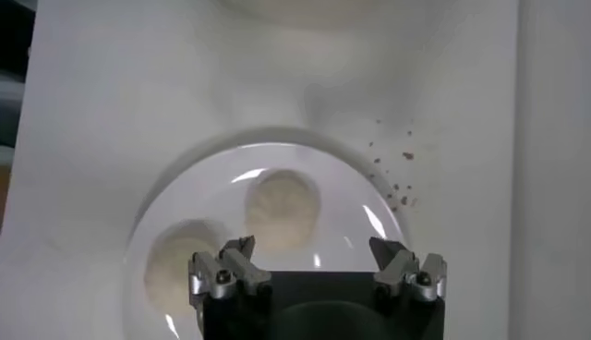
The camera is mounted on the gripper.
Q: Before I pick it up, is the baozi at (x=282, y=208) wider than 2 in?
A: yes
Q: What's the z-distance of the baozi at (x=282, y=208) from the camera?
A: 0.352 m
